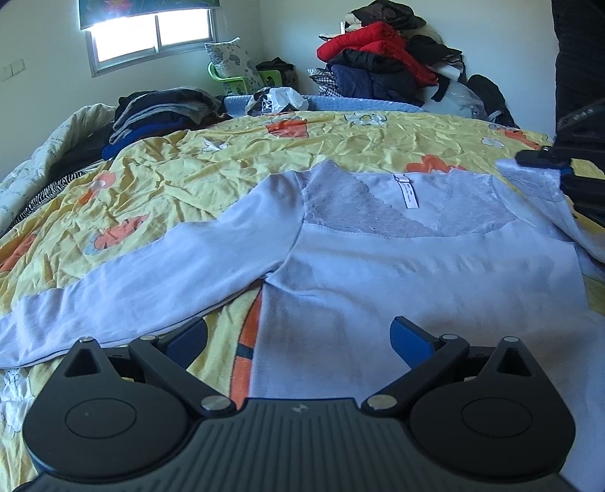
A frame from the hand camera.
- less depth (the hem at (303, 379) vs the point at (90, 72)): hem at (303, 379)
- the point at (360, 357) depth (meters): 0.16
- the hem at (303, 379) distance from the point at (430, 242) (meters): 0.16
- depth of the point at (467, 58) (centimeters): 136
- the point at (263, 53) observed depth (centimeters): 230
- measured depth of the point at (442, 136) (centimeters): 48
